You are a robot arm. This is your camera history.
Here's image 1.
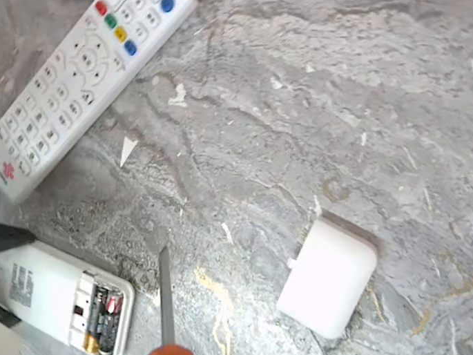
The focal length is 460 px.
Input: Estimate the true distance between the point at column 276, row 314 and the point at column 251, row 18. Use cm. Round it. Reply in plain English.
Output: About 16 centimetres apart.
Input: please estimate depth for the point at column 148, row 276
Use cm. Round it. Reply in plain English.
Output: Its depth is about 30 centimetres.
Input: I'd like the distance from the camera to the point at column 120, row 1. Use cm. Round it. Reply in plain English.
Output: The camera is 27 centimetres from the point at column 120, row 1.
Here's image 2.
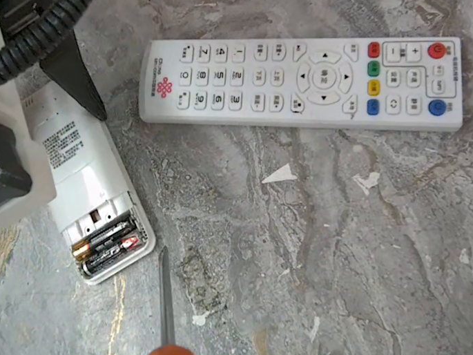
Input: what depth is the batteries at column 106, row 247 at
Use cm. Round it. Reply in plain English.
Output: I'd estimate 28 centimetres.
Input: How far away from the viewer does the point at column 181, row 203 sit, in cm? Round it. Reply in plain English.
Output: 29 centimetres from the camera.
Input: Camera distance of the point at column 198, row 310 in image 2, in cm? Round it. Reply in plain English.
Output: The camera is 28 centimetres from the point at column 198, row 310 in image 2.
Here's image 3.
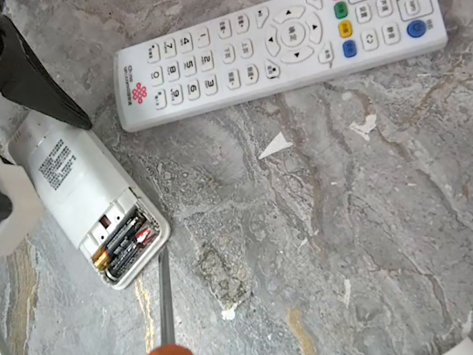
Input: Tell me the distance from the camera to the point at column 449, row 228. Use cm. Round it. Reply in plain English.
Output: Looks like 25 centimetres.
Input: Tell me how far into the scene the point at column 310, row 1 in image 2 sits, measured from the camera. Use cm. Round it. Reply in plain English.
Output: Roughly 30 centimetres from the viewpoint.
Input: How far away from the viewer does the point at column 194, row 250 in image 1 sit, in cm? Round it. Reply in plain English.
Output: The camera is 29 centimetres from the point at column 194, row 250 in image 1.
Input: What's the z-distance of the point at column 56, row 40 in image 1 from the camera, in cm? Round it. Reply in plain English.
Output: 31 centimetres from the camera.
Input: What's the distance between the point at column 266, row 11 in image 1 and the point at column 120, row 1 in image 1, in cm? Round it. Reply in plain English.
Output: Looks like 9 centimetres.
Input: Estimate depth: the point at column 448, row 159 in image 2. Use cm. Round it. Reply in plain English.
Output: Roughly 28 centimetres.
